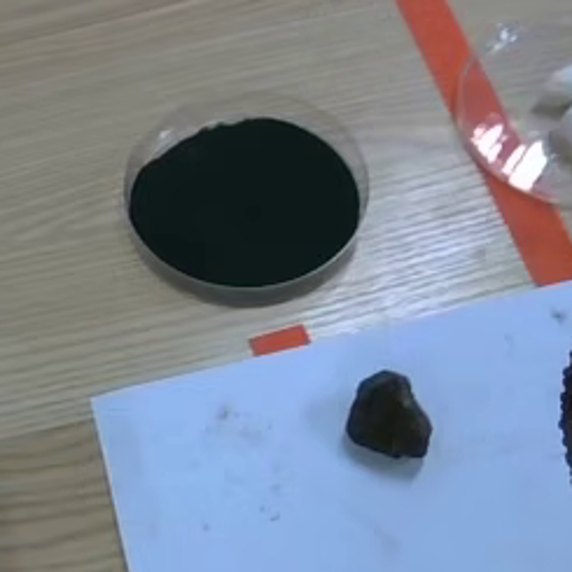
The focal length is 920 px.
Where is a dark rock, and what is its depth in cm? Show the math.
Position in the image: (386, 423)
Opposite edges: (354, 401), (430, 426)
Apparent span = √((430 - 354)² + (426 - 401)²) = 80 px
Actual span ≈ 2.4 cm
Depth = focal length · actual span / apparent span = 920 · 2.4 / 80 = 27.6 cm
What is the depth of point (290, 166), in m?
0.349
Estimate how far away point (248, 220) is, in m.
0.339
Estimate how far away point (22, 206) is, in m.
0.352
